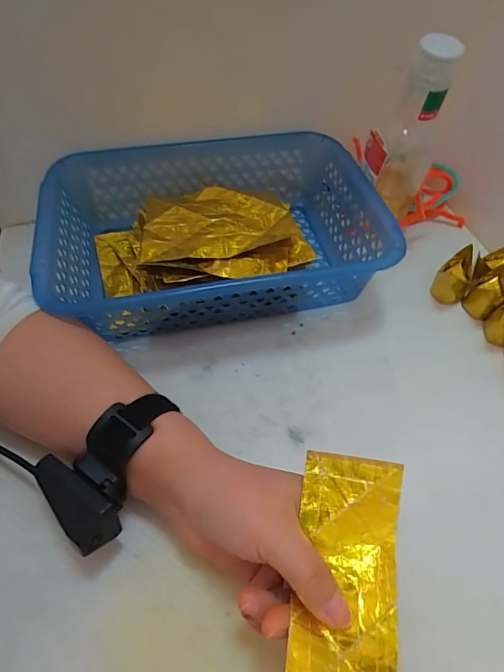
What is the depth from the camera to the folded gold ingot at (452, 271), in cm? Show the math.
Edges: (472, 244), (439, 304)
Actual size across the line of sight ≈ 7.3 cm
Size in the image = √((472 − 439)² + (304 − 244)²) = 68 px
Focal length ≈ 420 px
Depth = focal length × actual size ÷ size in the image = 420 × 7.3 ÷ 68 = 45.1 cm
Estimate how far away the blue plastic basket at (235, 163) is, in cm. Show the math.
Edges: (29, 269), (403, 233)
Actual size across the line of sight ≈ 40.4 cm
Size in the image = √((403 − 29)² + (269 − 233)²) = 376 px
Depth = focal length × actual size ÷ size in the image = 420 × 40.4 ÷ 376 = 45.1 cm
